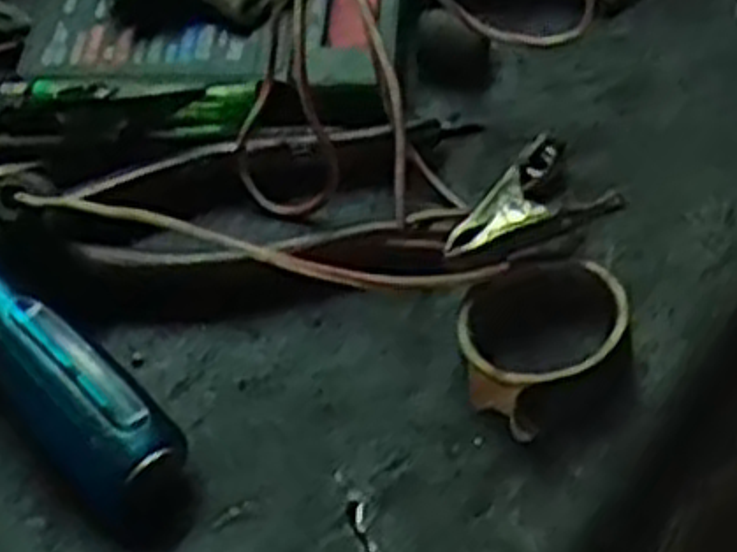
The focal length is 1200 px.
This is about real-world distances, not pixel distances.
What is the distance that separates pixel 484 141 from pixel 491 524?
0.137 meters

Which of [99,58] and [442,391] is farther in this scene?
[99,58]

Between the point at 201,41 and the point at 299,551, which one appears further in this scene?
the point at 201,41

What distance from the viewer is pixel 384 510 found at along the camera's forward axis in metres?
0.290

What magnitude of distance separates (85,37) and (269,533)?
181 millimetres

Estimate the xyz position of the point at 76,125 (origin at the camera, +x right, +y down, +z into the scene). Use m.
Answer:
(-0.088, -0.046, 0.369)

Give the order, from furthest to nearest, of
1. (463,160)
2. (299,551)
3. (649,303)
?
(463,160) > (649,303) > (299,551)

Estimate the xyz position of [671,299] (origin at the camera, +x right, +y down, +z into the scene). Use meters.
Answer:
(0.081, 0.006, 0.314)

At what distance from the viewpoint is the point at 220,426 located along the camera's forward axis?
31.6 centimetres

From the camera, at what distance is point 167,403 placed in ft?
1.064

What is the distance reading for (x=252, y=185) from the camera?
35.7cm

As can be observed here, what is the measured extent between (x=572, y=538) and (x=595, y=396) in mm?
39

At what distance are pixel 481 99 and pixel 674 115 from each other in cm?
6.1

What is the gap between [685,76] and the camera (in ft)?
1.223

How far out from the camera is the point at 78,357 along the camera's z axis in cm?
29.8

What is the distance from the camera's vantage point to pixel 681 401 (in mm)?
299

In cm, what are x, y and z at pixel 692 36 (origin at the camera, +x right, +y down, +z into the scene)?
(10.6, -7.9, 38.6)

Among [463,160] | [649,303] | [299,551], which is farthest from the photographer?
[463,160]

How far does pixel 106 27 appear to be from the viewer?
1.278 feet

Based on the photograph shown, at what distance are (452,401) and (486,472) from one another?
0.023 meters

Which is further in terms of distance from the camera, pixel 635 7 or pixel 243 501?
pixel 635 7

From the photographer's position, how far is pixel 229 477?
0.305 m

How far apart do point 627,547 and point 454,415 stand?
0.175 feet
